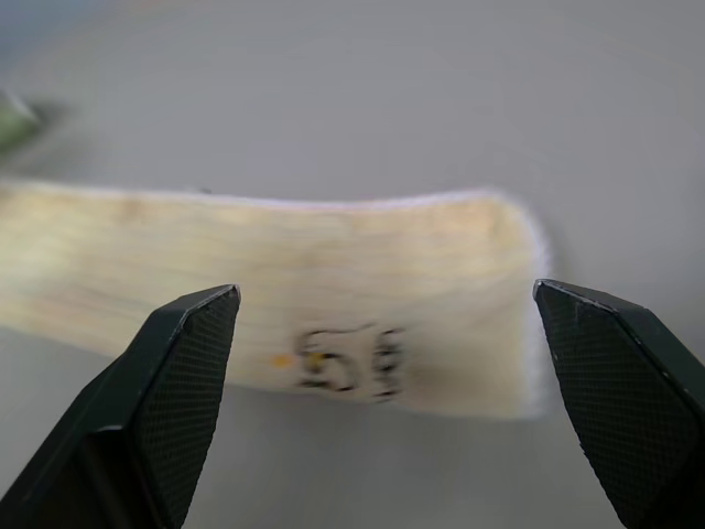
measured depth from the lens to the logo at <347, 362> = 7 inches
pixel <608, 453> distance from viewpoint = 3 inches
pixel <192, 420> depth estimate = 3 inches
